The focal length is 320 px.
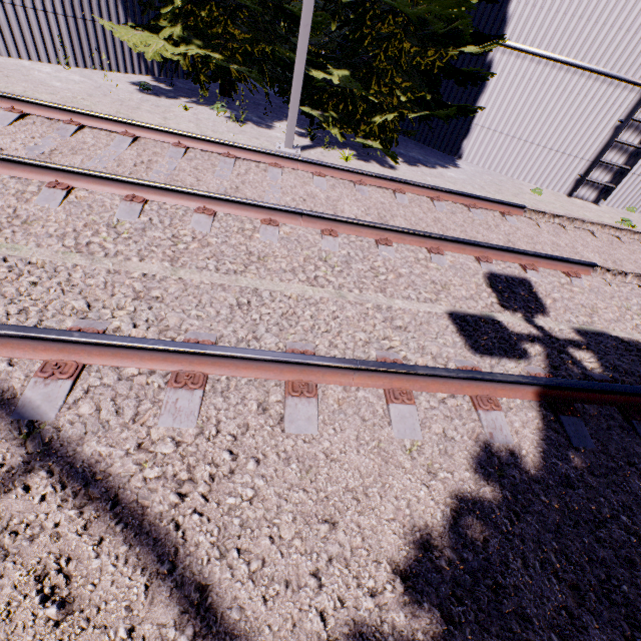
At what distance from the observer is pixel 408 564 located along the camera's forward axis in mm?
1744

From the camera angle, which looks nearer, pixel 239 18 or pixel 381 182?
pixel 381 182

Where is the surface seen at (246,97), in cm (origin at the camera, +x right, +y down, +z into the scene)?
(-227, -686, 987)

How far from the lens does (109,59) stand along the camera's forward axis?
8359mm

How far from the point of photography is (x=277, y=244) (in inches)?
152

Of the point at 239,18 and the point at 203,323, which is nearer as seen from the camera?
the point at 203,323

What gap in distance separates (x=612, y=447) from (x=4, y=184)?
642cm

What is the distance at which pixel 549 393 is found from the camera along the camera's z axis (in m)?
2.83

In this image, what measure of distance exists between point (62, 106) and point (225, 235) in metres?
3.76

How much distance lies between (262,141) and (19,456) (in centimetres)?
711

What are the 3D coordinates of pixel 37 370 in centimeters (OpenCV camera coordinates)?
(-178, 31, 202)

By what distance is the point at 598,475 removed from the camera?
244cm

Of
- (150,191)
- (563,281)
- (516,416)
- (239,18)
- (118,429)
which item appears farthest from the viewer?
(239,18)

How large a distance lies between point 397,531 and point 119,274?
10.1 feet

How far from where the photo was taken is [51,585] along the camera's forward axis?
1.39 meters

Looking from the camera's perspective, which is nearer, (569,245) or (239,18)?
(569,245)

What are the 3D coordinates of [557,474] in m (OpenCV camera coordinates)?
(1.75, 1.13, 2.37)

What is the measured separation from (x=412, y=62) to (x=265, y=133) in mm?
3506

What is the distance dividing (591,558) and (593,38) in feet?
36.8

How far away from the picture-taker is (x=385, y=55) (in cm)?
732

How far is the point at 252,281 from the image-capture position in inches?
136

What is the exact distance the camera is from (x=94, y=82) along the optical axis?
749 cm

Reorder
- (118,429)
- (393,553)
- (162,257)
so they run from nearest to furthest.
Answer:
1. (393,553)
2. (118,429)
3. (162,257)
